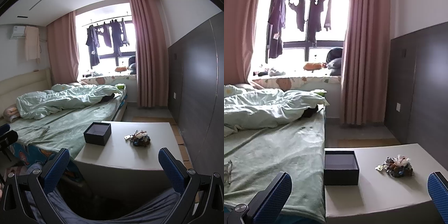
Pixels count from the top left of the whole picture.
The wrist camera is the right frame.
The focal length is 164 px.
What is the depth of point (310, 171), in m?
0.511
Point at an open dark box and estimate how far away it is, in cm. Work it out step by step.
Pixel: (341, 170)
Edges: (324, 167), (359, 167)
Apparent span = 359 − 324 = 35 px
True span ≈ 10.0 cm
Distance from the camera = focal length × true span / apparent span = 164 × 10.0 / 35 = 46.9 cm
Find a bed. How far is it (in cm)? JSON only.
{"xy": [257, 153], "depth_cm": 56.3}
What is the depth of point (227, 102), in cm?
96.7
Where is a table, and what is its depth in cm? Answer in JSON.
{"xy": [384, 195], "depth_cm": 42.1}
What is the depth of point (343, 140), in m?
1.748
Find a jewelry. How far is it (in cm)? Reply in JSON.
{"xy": [396, 167], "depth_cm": 51.3}
